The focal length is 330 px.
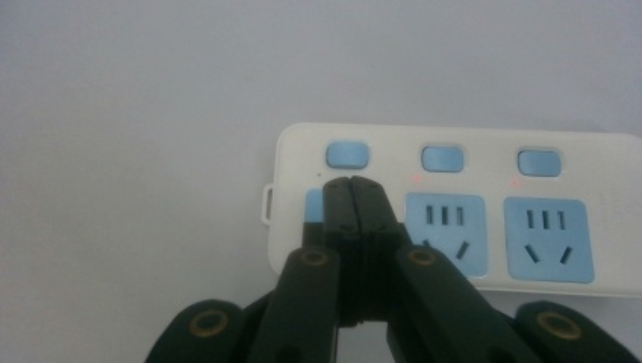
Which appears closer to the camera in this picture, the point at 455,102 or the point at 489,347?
the point at 489,347

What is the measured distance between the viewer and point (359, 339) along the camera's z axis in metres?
0.157

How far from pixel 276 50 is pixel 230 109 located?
4.5 centimetres

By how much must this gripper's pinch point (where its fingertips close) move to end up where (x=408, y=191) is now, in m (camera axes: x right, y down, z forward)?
(0.029, -0.002, 0.030)

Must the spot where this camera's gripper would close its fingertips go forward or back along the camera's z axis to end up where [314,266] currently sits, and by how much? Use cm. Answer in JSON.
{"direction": "back", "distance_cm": 4.3}

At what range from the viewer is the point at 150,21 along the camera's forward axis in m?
0.201

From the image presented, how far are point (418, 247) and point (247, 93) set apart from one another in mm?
145

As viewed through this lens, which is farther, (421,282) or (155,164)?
(155,164)

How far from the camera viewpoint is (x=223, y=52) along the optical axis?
0.194m

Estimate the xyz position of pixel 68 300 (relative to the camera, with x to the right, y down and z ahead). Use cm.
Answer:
(-12.8, 6.1, 16.6)

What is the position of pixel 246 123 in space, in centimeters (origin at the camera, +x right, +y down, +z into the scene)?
(-4.2, -3.2, 18.4)

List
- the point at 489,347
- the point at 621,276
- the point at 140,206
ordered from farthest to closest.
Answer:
1. the point at 140,206
2. the point at 621,276
3. the point at 489,347

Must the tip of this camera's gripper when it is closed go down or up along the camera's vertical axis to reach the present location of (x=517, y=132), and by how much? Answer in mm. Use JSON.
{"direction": "up", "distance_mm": 29}

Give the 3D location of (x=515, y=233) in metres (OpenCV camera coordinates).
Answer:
(0.081, 0.022, 0.136)

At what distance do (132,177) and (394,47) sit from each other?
0.165 metres

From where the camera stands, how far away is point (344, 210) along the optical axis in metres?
0.091

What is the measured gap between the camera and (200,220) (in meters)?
0.173

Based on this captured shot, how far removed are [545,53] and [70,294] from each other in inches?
11.39

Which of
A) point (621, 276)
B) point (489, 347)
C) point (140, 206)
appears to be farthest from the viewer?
point (140, 206)

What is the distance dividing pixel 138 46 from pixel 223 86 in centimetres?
6.1

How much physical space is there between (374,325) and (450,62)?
0.490 feet

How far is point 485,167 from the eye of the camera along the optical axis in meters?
0.144

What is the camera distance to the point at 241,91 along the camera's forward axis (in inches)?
7.41

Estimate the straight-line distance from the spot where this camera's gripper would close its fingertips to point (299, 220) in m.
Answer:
0.036

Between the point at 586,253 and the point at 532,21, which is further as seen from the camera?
the point at 532,21

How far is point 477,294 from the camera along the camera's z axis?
61mm

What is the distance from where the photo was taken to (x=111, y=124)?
18.6 cm
